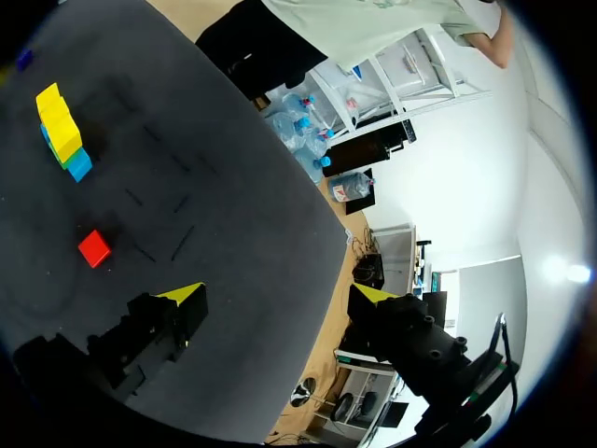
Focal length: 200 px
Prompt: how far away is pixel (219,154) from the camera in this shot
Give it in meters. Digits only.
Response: 0.302

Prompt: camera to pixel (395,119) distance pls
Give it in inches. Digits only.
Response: 42.3

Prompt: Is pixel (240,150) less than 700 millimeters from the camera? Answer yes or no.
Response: Yes

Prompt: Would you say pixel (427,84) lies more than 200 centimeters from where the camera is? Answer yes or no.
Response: No

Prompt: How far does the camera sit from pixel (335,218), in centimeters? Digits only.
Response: 53.2

